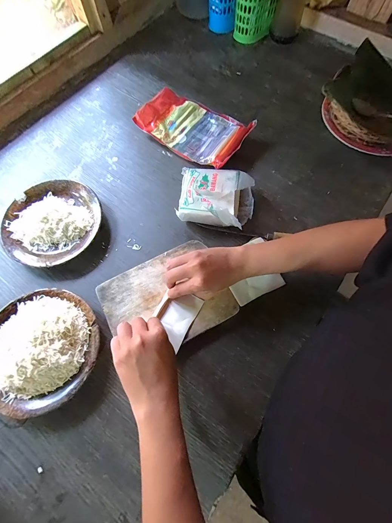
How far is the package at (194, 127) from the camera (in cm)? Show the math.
Endpoints: (138, 109), (240, 147)
Real size ≈ 24.8 cm
Size in the image = √((240 - 138)² + (147 - 109)²) = 109 px
Focal length ≈ 250 px
Distance = focal length × real size / size in the image = 250 × 24.8 / 109 = 56.9 cm
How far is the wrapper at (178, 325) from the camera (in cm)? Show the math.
Endpoints: (203, 300), (174, 353)
Real size ≈ 10.1 cm
Size in the image = √((203 - 174)² + (353 - 300)²) = 60 px
Distance = focal length × real size / size in the image = 250 × 10.1 / 60 = 42.1 cm
